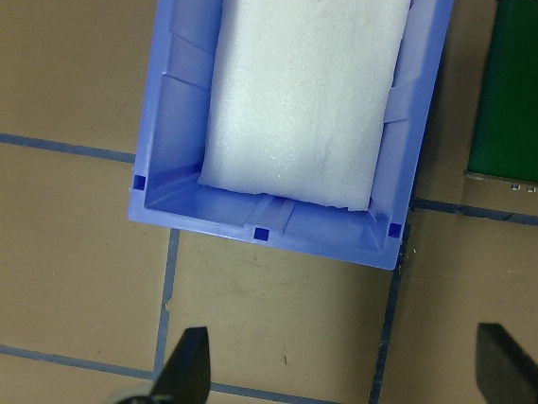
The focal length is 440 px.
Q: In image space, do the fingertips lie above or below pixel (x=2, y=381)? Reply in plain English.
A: The fingertips appear above pixel (x=2, y=381) in the camera image.
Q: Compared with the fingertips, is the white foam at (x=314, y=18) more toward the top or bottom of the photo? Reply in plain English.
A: The white foam at (x=314, y=18) is nearer the top of the photo than the fingertips.
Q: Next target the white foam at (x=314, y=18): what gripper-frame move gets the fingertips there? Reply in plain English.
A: Your fingertips get to the white foam if you move the hand 6 mm left, 177 mm up and 268 mm forward.
